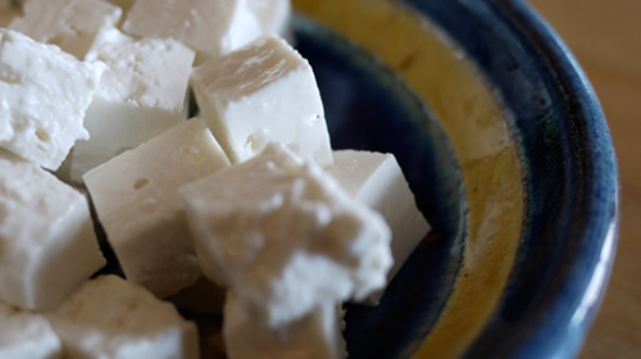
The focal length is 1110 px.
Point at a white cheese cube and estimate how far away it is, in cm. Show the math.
Pixel: (286, 237)
Edge pixels: (181, 191), (386, 273)
Apparent span = sqrt((386 - 181)**2 + (273 - 191)**2) = 221 px
Actual span ~ 2.4 cm
Depth = focal length * actual span / apparent span = 1110 * 2.4 / 221 = 12.1 cm
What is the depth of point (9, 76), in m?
0.143
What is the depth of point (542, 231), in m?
0.136
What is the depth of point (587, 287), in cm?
12.3
